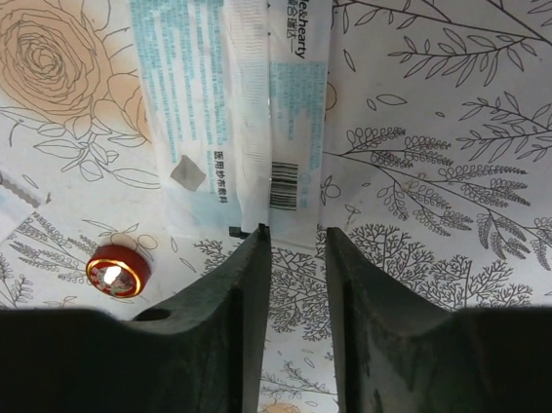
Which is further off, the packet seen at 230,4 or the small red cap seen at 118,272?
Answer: the small red cap
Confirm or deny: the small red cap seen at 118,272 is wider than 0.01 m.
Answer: yes
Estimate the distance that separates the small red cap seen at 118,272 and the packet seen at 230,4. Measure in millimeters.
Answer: about 120 mm
